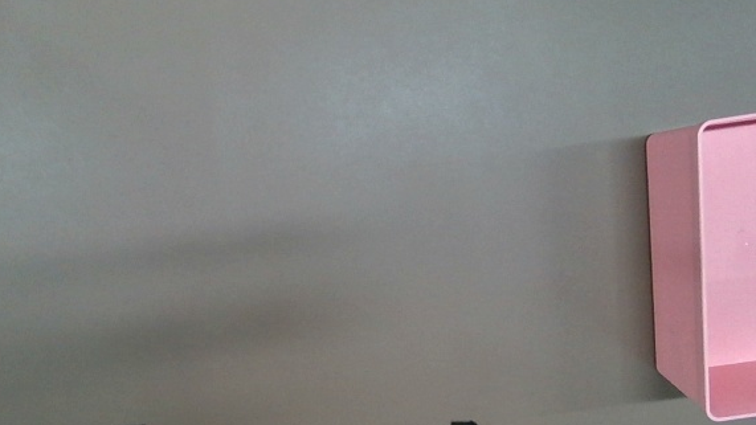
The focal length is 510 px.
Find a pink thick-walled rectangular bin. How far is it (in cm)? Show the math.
Pixel: (695, 338)
Edges: (701, 125), (701, 403)
Span in pixels = 403 − 125 = 278 px
Physical span ≈ 30.1 cm
Distance = focal length × physical span ÷ span in pixels = 510 × 30.1 ÷ 278 = 55.2 cm
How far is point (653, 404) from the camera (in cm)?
64.3
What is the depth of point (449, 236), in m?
0.608
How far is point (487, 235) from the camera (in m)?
0.608
